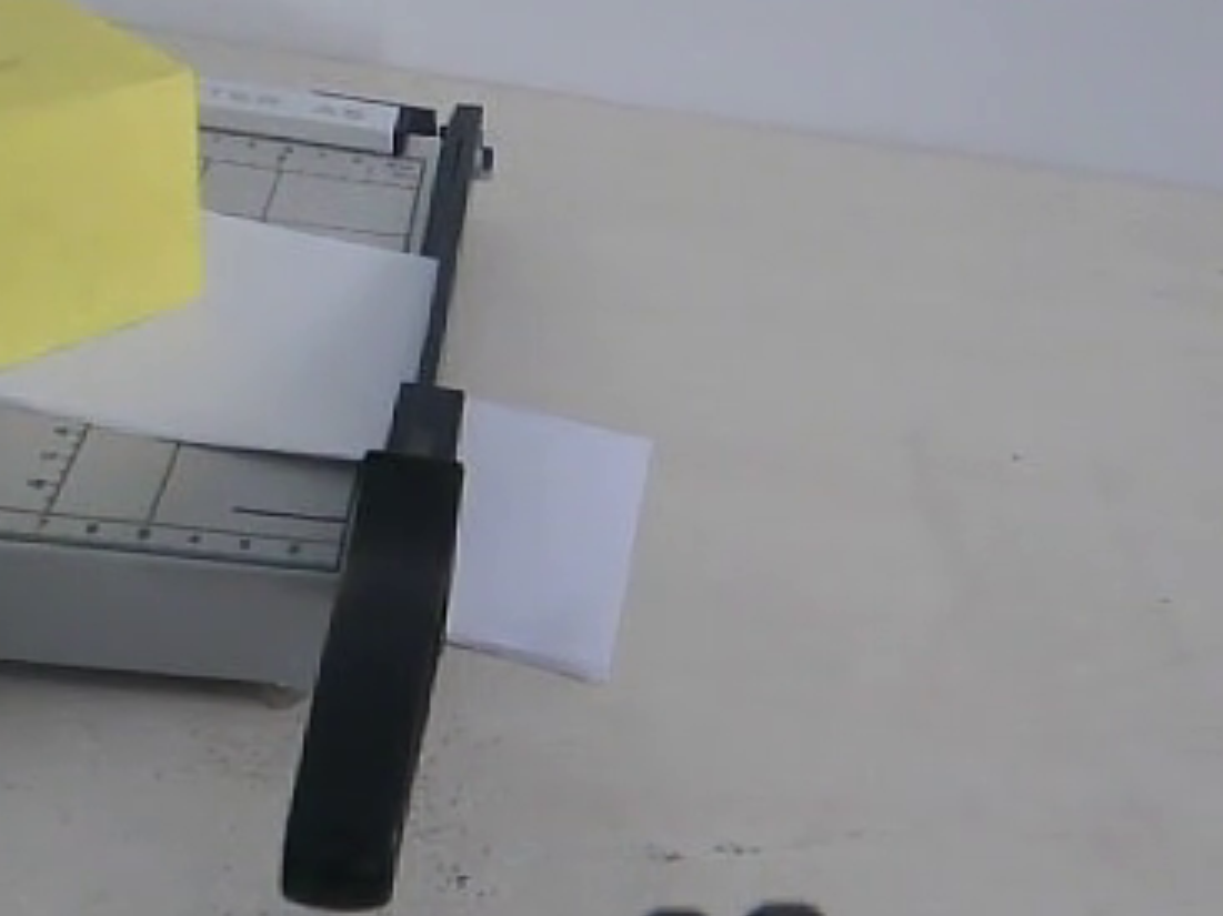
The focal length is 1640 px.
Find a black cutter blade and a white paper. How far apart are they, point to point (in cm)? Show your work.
Black cutter blade: at (384, 607), depth ~ 29.5 cm
White paper: at (248, 358), depth ~ 40.1 cm
Gap in the image plane ~ 8.2 cm
Depth gap = 40.1 - 29.5 = 10.6 cm
Distance = sqrt(gap in the image plane**2 + depth gap**2) = sqrt(8.2**2 + 10.6**2) = 13.4 cm
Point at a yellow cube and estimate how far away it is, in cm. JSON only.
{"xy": [4, 171], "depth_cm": 35.5}
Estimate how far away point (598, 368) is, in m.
0.503
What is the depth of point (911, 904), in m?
0.352
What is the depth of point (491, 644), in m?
0.393
